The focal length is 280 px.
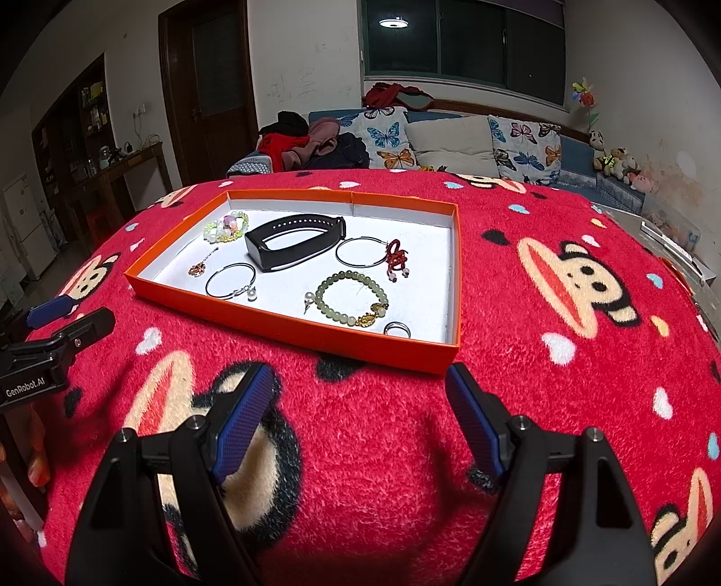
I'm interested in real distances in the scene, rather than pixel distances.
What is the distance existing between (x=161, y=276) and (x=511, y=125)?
1987mm

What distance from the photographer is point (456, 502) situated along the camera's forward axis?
9.8cm

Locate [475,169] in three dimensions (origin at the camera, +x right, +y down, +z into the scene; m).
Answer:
(0.701, -0.765, 1.476)

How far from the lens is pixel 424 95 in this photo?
1.552m

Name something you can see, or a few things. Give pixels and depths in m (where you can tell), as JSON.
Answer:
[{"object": "orange tray", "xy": [289, 320], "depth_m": 0.155}, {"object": "gold pendant", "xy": [198, 268], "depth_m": 0.244}, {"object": "black wristband", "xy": [295, 241]}, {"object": "silver ring", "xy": [398, 329]}, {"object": "green bead bracelet", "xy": [352, 298]}, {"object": "pastel bead bracelet", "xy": [226, 228]}]

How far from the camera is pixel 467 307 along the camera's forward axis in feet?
0.668

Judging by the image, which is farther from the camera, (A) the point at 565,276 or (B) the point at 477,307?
(A) the point at 565,276

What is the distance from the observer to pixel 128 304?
21.1cm

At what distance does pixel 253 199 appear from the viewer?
0.329 m

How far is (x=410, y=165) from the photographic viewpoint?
149.8cm

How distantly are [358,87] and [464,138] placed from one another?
82.5 centimetres

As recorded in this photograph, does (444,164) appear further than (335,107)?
No

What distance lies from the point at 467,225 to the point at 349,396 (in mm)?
243

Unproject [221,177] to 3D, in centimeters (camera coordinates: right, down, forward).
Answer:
(-129.4, -108.1, 216.3)

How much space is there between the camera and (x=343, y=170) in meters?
0.461

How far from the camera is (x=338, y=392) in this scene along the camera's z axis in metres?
0.151

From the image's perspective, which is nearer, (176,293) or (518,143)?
(176,293)

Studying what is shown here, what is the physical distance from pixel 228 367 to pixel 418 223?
234 mm
